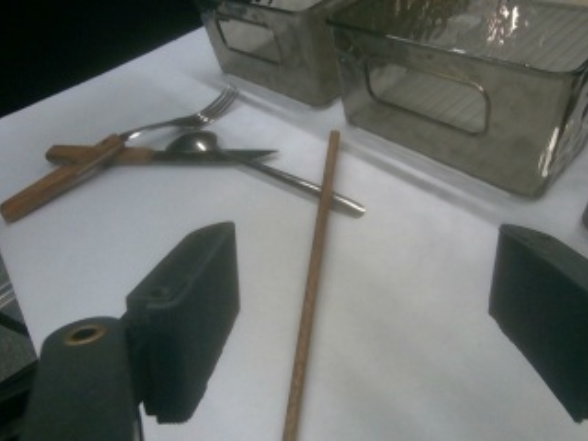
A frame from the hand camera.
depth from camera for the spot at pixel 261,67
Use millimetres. 344
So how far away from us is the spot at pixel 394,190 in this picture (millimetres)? 242
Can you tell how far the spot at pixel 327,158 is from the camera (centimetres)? 26.8
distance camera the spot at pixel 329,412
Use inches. 6.5
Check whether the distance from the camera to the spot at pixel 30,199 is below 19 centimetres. no
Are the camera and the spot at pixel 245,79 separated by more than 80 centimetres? no
